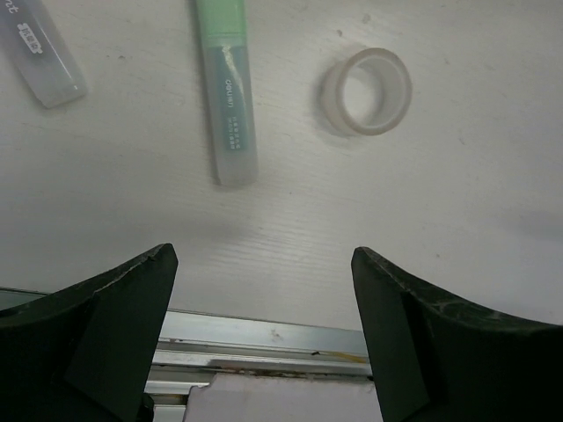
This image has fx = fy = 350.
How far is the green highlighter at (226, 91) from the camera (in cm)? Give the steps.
Physical size: about 2.3 cm
Endpoints: (208, 94), (251, 89)
Size in the image = sqrt((251 - 208)^2 + (94 - 89)^2) = 43 px
Distance = focal length * physical size / size in the image = 350 * 2.3 / 43 = 18.7 cm
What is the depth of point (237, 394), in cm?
23.9
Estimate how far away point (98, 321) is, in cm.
8.7
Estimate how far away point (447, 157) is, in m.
0.25
